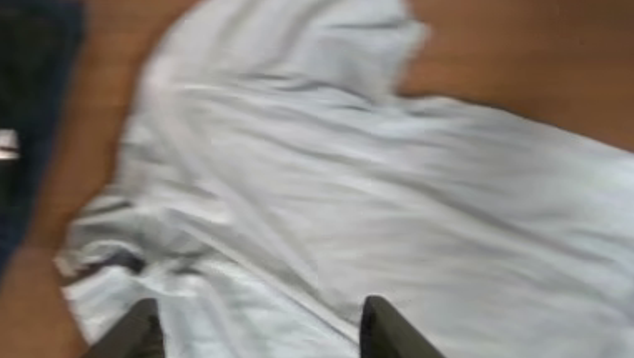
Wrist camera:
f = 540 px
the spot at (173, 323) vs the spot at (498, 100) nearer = spot at (173, 323)
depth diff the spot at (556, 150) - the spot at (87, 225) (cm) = 10.0
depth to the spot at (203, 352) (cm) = 42.0
